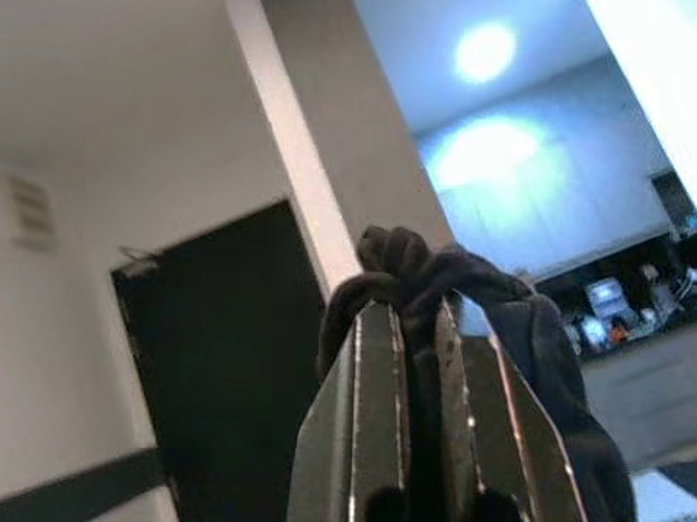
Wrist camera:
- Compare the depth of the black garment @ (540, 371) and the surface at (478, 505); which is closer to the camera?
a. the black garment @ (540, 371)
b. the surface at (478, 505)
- b. the surface at (478, 505)
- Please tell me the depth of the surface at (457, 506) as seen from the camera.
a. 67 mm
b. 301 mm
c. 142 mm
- a. 67 mm
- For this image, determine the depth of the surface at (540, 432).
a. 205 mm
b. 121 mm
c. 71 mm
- c. 71 mm
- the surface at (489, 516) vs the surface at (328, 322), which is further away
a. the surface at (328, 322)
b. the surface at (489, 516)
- a. the surface at (328, 322)
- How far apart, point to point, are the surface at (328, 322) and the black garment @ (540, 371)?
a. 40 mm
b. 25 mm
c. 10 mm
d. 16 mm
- a. 40 mm
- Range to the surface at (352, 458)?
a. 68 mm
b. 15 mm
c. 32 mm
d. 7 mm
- a. 68 mm
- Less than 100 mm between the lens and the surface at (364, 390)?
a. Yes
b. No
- a. Yes
